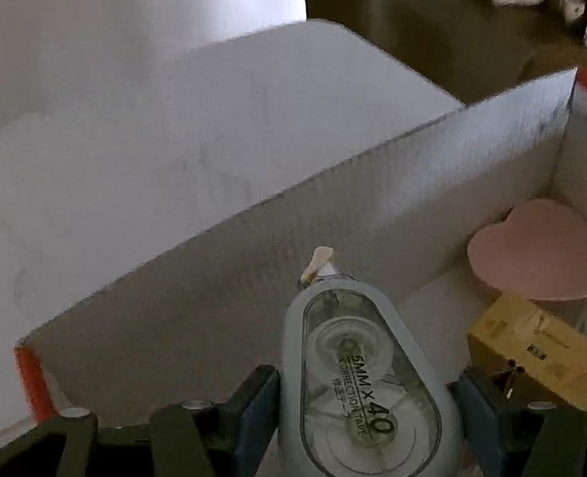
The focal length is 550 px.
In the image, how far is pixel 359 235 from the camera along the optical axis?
9.59 inches

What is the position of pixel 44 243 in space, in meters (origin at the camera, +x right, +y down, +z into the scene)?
(-0.169, 0.002, 0.356)

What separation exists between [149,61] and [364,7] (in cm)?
120.8

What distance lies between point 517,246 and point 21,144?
1.279 ft

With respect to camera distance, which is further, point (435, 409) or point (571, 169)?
point (571, 169)

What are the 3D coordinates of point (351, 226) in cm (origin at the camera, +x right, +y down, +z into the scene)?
(2.4, -0.5, 23.6)

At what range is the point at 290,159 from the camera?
0.380m

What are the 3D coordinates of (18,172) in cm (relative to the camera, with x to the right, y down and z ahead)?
(-21.9, -5.3, 41.1)

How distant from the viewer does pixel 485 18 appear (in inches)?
75.41

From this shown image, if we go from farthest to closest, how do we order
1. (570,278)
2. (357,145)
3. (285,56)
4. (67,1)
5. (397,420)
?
(67,1) → (285,56) → (357,145) → (570,278) → (397,420)

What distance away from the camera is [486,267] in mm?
274

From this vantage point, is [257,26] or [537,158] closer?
[537,158]

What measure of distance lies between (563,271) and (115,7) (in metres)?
1.034

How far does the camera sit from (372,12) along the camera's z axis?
2031mm

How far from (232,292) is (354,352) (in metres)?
0.081

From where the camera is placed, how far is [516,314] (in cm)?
23.6

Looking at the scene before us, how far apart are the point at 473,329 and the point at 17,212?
32.2cm

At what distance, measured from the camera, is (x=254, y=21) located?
1.203 m

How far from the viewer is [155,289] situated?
0.644 feet

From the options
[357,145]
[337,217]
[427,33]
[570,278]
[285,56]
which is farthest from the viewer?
[427,33]

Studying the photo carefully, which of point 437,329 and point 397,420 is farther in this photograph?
point 437,329

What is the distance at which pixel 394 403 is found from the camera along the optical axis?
0.133 metres

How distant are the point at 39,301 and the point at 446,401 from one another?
275mm
